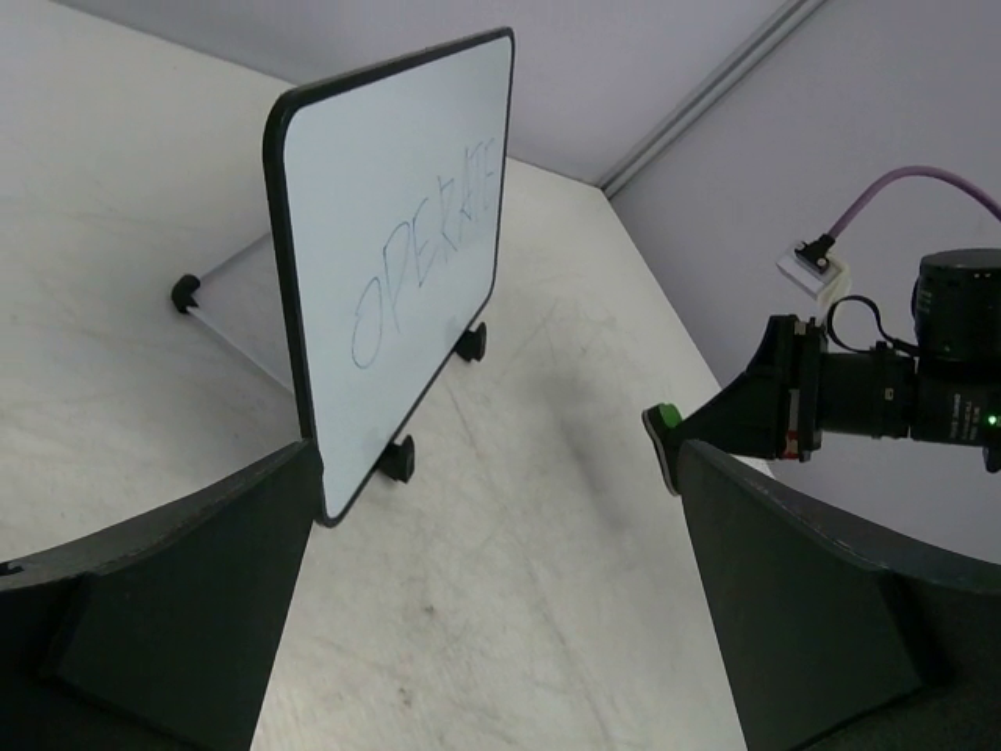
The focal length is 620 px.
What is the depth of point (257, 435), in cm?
34.5
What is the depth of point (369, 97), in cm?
25.2
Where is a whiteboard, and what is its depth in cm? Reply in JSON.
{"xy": [383, 155], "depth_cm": 27.6}
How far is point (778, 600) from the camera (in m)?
0.10
